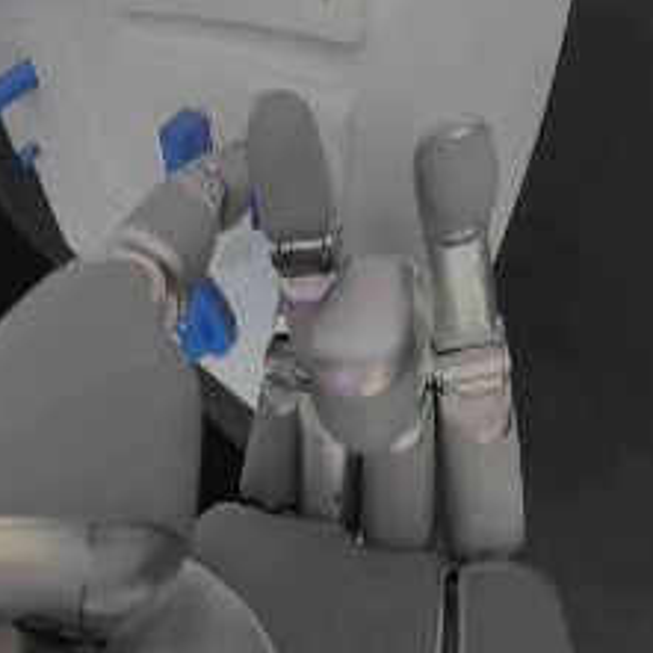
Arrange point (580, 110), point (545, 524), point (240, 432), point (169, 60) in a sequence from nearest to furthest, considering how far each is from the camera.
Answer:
point (580, 110)
point (169, 60)
point (545, 524)
point (240, 432)

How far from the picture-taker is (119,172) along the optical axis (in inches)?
8.25

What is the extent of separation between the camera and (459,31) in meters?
0.089

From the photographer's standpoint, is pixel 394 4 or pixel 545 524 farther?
pixel 545 524

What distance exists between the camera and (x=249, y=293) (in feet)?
0.684

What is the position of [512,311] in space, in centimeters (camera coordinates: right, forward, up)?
(6.6, 13.8, 0.3)

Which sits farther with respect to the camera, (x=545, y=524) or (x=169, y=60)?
(x=545, y=524)

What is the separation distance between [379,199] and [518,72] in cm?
5.6

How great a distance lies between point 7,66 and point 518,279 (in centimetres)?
31.2

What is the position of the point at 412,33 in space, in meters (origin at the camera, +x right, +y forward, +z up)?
(0.025, 0.095, 0.060)

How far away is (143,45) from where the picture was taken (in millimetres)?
140

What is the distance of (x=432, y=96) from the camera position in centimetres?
10.3

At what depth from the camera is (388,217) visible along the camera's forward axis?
0.135 metres

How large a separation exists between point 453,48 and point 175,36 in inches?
4.05

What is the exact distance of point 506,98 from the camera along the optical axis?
9.4cm

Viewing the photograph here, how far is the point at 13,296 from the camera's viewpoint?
782mm

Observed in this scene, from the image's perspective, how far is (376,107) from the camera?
0.372 ft

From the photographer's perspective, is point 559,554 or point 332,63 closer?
point 332,63

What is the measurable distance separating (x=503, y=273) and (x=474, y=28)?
0.214 feet

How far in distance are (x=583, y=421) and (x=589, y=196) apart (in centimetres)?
7.9

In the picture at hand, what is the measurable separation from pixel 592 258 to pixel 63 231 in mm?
441

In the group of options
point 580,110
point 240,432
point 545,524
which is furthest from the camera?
point 240,432

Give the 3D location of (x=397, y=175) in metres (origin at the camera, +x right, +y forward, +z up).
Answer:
(0.023, 0.124, 0.037)
